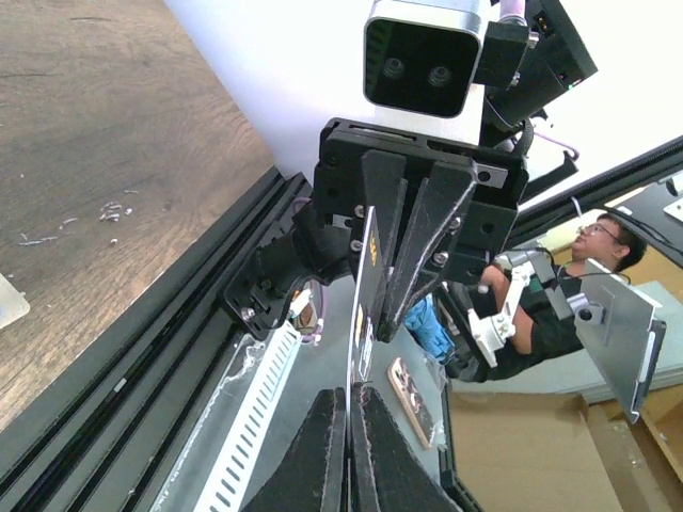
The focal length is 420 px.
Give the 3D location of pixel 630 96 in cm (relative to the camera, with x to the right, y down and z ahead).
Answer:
(43.7, -25.1, 63.5)

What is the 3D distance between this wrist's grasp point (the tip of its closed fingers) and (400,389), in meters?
0.633

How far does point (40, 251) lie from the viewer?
29.1cm

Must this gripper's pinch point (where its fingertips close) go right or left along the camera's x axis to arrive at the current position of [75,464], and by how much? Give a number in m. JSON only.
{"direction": "left", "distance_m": 0.165}

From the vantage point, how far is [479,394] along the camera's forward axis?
3295mm

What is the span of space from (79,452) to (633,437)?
356.3 centimetres

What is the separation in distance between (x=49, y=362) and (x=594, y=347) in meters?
0.911

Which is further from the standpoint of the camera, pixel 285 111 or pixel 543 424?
pixel 543 424

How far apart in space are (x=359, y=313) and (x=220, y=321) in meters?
0.342

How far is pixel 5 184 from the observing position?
29.2 cm

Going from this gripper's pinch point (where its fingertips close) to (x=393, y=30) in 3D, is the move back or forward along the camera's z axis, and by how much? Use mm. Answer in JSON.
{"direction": "forward", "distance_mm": 51}

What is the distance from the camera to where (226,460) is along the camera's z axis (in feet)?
1.125

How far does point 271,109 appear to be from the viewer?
0.723 metres

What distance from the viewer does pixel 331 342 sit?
0.584m

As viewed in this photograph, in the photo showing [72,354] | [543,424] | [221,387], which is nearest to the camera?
[72,354]

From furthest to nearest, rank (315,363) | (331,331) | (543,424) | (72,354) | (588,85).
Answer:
1. (543,424)
2. (588,85)
3. (331,331)
4. (315,363)
5. (72,354)

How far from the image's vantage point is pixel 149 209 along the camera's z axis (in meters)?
0.403

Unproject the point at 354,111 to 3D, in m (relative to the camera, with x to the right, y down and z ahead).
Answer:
(0.015, -0.253, 0.711)

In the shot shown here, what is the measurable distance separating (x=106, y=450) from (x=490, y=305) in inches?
55.34

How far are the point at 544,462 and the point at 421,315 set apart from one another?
2.432 meters

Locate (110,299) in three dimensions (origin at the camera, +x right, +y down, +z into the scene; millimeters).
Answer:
(-183, 31, 323)

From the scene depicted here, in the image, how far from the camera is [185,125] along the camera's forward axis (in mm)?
520

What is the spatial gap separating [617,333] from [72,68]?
88.0cm

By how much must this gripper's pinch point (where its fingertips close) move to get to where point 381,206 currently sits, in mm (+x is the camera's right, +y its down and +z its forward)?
(14, -56, 76)

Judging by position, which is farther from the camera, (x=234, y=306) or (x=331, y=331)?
(x=331, y=331)

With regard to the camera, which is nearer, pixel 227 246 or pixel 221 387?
pixel 221 387

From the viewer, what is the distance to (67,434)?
257 mm
